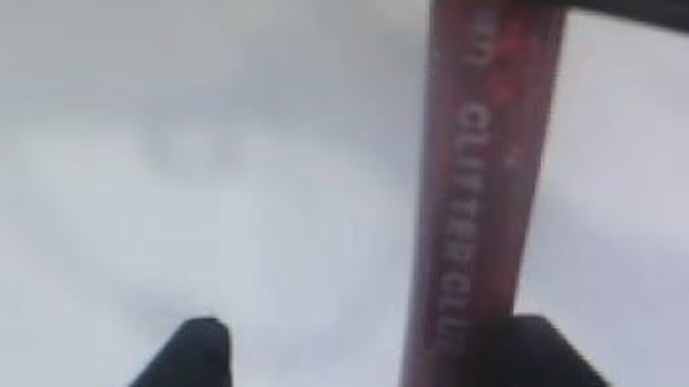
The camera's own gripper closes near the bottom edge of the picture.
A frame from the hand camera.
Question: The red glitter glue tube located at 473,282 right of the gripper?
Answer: Yes

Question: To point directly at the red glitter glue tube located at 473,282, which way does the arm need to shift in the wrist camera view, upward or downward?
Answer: up

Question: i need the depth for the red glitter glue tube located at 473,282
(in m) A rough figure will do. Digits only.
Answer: 0.11

